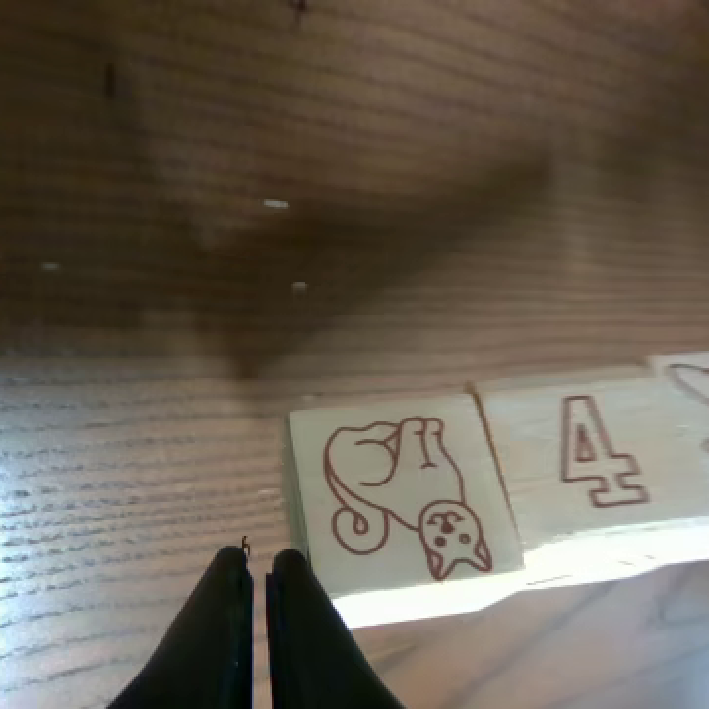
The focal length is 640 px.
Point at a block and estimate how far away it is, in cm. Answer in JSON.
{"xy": [404, 528], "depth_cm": 8.6}
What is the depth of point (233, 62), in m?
0.112
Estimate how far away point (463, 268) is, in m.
0.155
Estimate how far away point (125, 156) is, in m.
0.108
